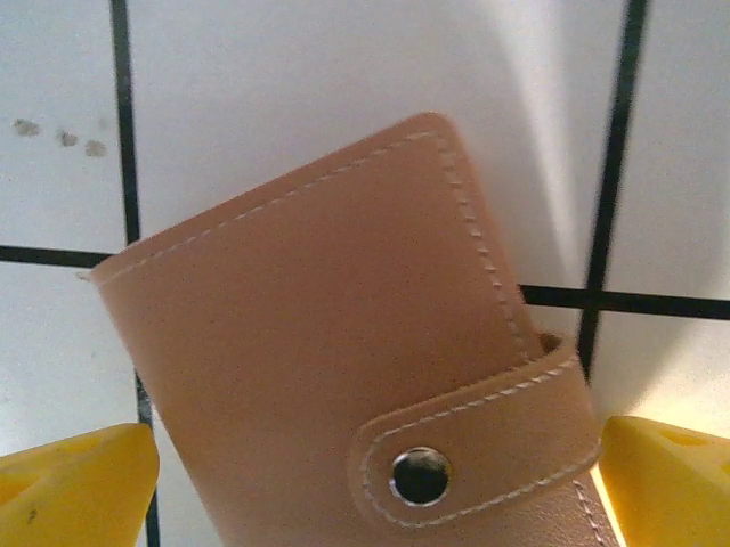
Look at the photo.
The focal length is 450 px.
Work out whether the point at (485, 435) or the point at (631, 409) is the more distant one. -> point at (631, 409)
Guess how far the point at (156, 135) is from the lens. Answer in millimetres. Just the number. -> 96
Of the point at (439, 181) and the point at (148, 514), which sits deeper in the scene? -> point at (148, 514)
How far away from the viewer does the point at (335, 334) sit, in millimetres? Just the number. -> 74
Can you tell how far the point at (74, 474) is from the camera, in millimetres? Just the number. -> 70
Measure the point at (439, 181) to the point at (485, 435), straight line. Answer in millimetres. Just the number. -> 41
